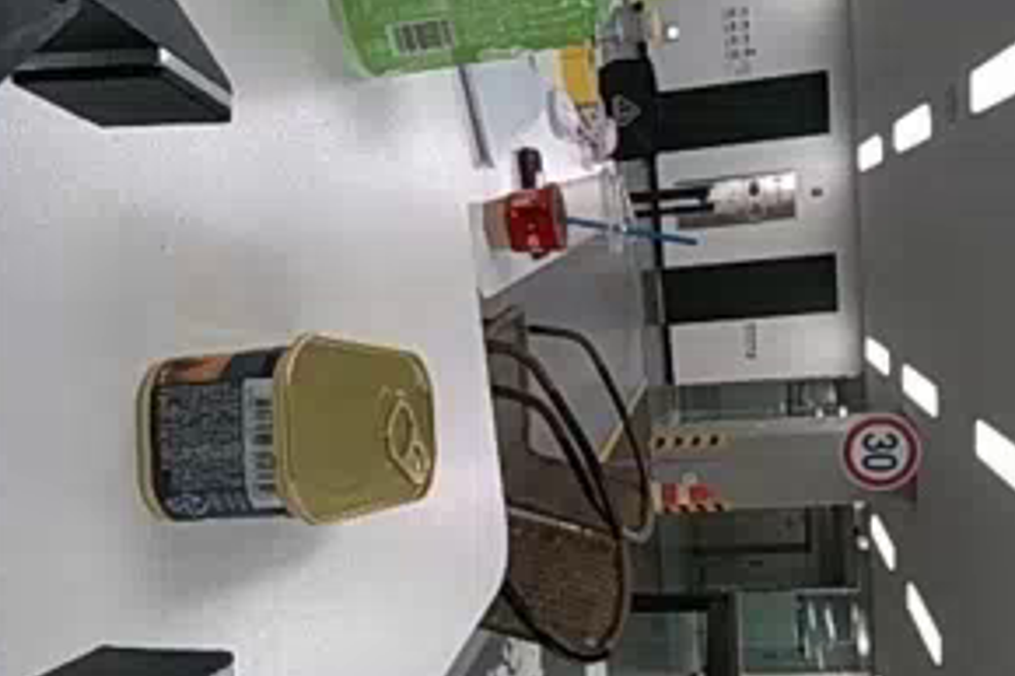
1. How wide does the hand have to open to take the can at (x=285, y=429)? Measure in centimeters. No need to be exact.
5 cm
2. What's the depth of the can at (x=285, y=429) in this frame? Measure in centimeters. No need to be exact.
21 cm
